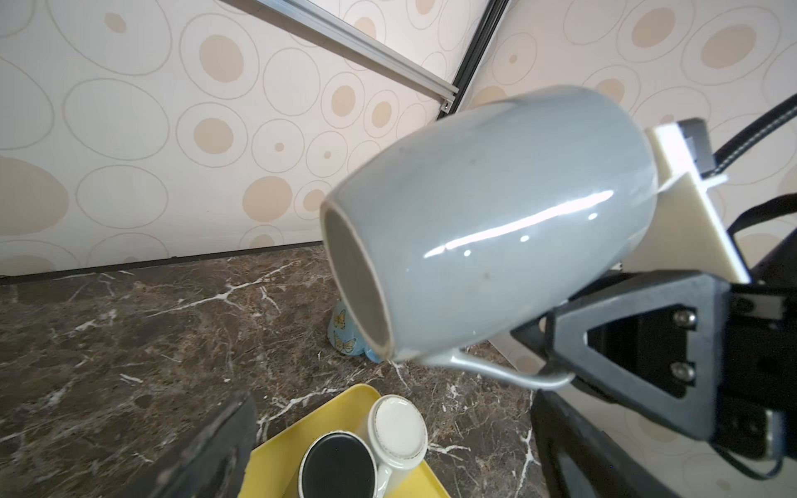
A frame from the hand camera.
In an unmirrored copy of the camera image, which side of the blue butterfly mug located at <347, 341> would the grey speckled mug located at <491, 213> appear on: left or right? right
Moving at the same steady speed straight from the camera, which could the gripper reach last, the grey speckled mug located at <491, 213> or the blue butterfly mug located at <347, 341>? the blue butterfly mug
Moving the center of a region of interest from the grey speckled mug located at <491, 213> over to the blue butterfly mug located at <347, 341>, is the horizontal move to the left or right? left
